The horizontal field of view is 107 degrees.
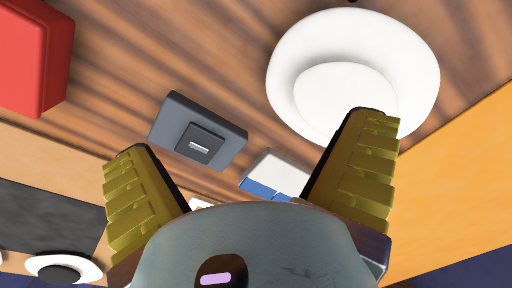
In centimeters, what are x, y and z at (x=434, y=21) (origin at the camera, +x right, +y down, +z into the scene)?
(19.8, -13.6, 21.4)

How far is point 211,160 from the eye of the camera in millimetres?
291

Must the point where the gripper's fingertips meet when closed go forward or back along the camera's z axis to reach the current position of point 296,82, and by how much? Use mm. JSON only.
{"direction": "forward", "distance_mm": 72}

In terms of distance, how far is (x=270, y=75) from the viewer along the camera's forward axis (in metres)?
0.214

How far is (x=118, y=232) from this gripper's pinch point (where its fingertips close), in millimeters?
74

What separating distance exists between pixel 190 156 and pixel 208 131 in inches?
2.00

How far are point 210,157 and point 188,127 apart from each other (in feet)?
0.181

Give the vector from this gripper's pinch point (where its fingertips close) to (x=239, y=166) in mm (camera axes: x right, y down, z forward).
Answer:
(-25, 38, 219)

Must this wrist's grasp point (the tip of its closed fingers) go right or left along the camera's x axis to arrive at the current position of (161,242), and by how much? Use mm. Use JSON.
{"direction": "left", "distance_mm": 18}

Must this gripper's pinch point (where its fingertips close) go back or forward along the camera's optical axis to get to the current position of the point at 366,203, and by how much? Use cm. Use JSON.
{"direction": "back", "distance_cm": 5.8}

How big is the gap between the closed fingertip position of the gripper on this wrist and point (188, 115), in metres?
0.154

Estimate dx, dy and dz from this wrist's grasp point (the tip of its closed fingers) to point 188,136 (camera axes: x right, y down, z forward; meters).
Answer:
(-0.084, -0.011, 0.134)

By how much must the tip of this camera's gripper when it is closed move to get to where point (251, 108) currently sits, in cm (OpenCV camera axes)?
(-0.2, -5.1, 15.1)

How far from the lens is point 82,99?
0.826 feet

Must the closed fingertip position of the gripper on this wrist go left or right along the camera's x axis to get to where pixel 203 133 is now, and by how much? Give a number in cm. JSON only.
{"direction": "left", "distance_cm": 6.4}

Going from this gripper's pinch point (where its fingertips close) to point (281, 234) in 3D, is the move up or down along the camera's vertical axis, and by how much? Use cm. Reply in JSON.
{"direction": "down", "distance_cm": 1.8}

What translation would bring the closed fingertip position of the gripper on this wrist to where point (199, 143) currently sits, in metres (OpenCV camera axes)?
(-0.072, -0.002, 0.142)

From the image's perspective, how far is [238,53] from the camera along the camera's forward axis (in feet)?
0.740

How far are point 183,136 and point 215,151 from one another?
1.84 inches

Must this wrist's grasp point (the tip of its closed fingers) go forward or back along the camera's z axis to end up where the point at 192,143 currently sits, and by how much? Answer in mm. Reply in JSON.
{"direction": "forward", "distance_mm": 136}
